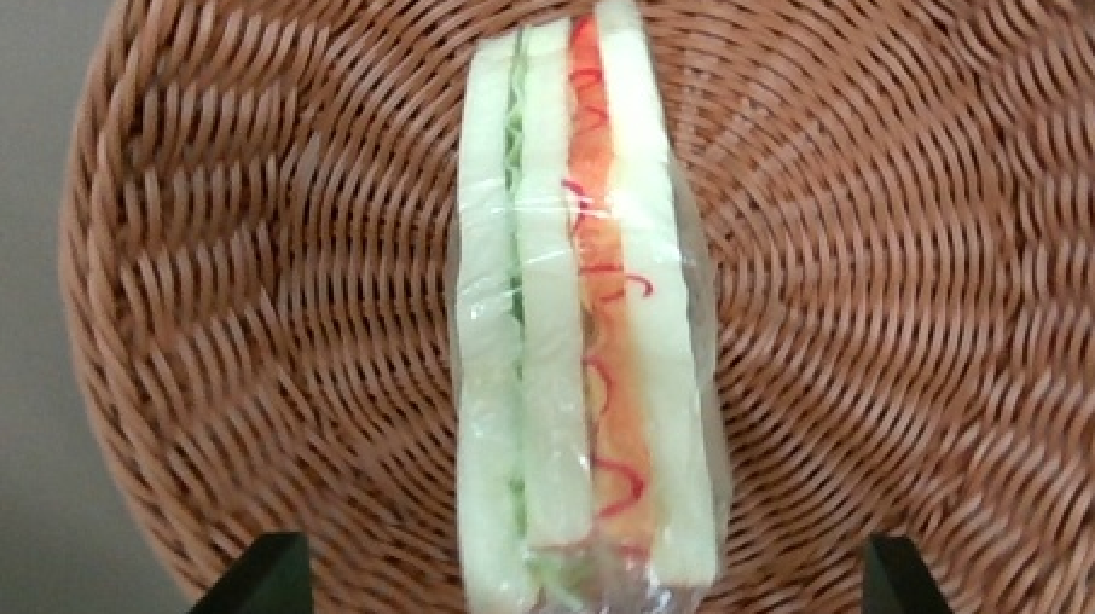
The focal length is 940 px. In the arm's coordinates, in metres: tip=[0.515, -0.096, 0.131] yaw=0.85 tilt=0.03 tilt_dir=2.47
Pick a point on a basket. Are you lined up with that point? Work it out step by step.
Basket: at (972, 143)
Spot straight below the gripper: (598, 530)
Gap right in the picture: about 0.104 m
Gap up in the picture: about 0.067 m
Picture right, in the arm's axes = (cos(yaw), sin(yaw)) = (cos(0.85), sin(0.85)) = (0.660, 0.751)
Picture up, in the arm's axes = (-sin(yaw), cos(yaw)) = (-0.751, 0.660)
Move = gap right * picture right + gap up * picture up = 0.104 * (0.660, 0.751) + 0.067 * (-0.751, 0.660) = (0.018, 0.122) m
New position = tip + move = (0.515, -0.096) + (0.018, 0.122) = (0.533, 0.026) m
Length of the move = sqrt(0.018^2 + 0.122^2) = 0.123 m
Lined up (within 0.02 m)? 0.123 >= 0.02, so no
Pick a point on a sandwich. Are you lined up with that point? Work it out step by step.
Sandwich: at (588, 339)
Spot straight below the gripper: (598, 530)
Gap right in the picture: about -0.002 m
Gap up in the picture: about 0.031 m
Picture right, in the arm's axes = (cos(yaw), sin(yaw)) = (cos(0.85), sin(0.85)) = (0.660, 0.751)
Picture up, in the arm's axes = (-sin(yaw), cos(yaw)) = (-0.751, 0.660)
Move = gap right * picture right + gap up * picture up = -0.002 * (0.660, 0.751) + 0.031 * (-0.751, 0.660) = (-0.025, 0.019) m
New position = tip + move = (0.515, -0.096) + (-0.025, 0.019) = (0.490, -0.077) m
Length of the move = sqrt((-0.025)^2 + 0.019^2) = 0.031 m
Lined up (within 0.02 m)? 0.031 >= 0.02, so no
